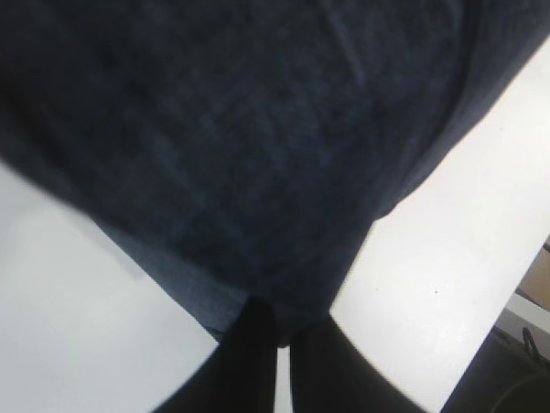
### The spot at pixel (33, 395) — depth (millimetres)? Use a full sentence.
The spot at pixel (33, 395) appears at a camera distance of 227mm.

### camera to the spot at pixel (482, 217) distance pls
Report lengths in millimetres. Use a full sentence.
Measured from the camera, the spot at pixel (482, 217) is 276mm away.

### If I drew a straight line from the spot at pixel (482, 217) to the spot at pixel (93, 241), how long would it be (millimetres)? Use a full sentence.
A string stretched from the spot at pixel (482, 217) to the spot at pixel (93, 241) would measure 224mm.

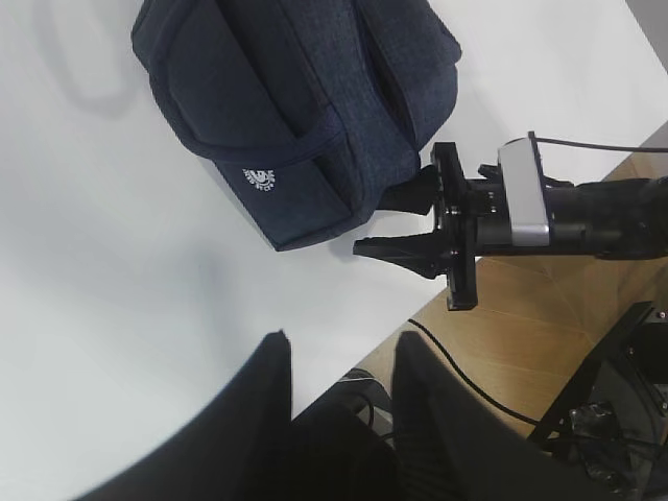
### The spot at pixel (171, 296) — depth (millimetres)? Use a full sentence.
The spot at pixel (171, 296) appears at a camera distance of 411mm.

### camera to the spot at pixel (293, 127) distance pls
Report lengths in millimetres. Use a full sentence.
Measured from the camera, the spot at pixel (293, 127) is 306mm away.

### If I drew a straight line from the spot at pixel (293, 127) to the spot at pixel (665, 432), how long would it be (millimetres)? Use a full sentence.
A string stretched from the spot at pixel (293, 127) to the spot at pixel (665, 432) would measure 519mm.

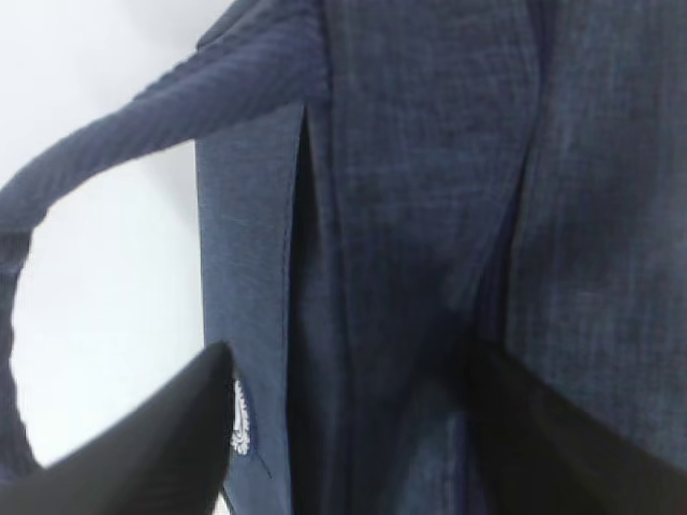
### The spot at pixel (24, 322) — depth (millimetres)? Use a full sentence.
The spot at pixel (24, 322) appears at a camera distance of 240mm.

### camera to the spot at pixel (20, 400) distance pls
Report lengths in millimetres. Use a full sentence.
Measured from the camera, the spot at pixel (20, 400) is 242mm away.

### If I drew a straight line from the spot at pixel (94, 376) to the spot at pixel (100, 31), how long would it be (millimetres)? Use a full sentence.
A string stretched from the spot at pixel (94, 376) to the spot at pixel (100, 31) would measure 157mm.

